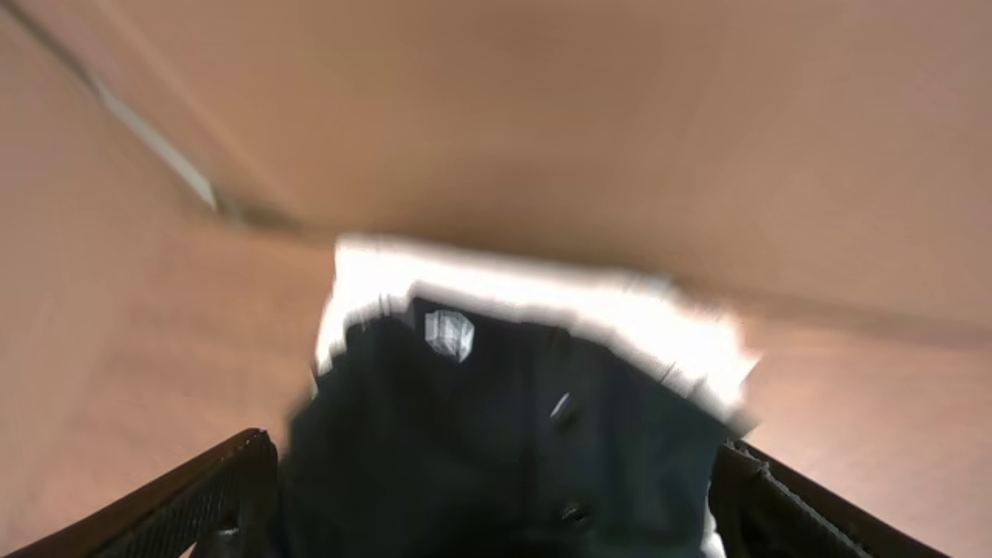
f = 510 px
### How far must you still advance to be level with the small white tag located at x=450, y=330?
Approximately 160mm.

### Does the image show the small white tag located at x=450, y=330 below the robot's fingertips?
Nope.

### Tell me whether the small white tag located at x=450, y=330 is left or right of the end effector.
Left.

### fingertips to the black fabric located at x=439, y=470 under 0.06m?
Nope.

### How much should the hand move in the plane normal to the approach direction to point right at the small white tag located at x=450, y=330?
25mm left / 71mm down.

